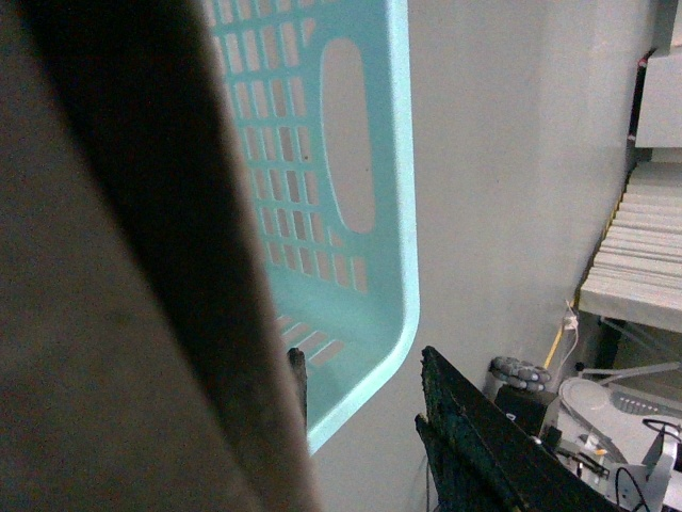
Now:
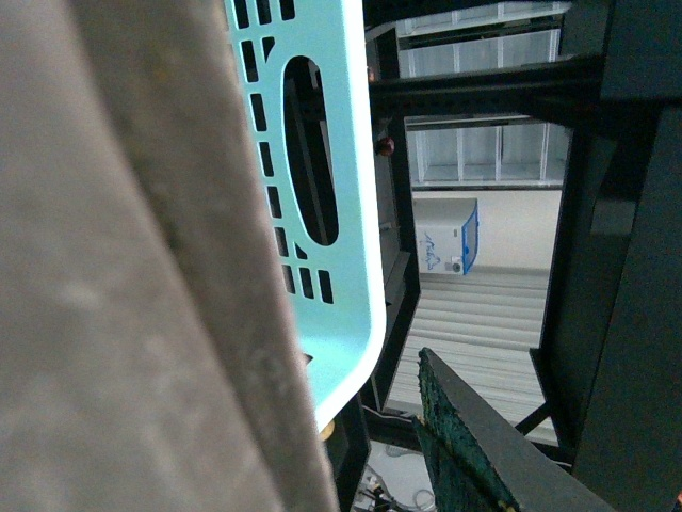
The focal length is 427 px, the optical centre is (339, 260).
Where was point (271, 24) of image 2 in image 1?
moved
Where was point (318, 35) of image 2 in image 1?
moved
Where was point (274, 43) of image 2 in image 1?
moved
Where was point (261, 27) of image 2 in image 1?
moved
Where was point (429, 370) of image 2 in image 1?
on the gripper
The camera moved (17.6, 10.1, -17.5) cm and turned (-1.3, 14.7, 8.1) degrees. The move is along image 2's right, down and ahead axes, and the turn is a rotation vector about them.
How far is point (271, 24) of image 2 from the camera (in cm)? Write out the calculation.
Same point in image 1: it moved, so can't triangulate
Depth ≈ 22.6 cm
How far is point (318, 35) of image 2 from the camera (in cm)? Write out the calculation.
Same point in image 1: it moved, so can't triangulate
Depth ≈ 21.2 cm
